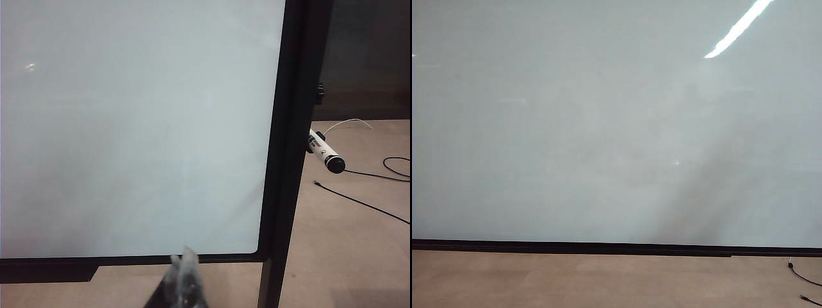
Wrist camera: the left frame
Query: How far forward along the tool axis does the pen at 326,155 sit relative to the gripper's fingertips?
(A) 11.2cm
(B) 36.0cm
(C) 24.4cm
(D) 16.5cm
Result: (D)
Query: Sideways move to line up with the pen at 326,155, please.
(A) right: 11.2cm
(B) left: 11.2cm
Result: (A)
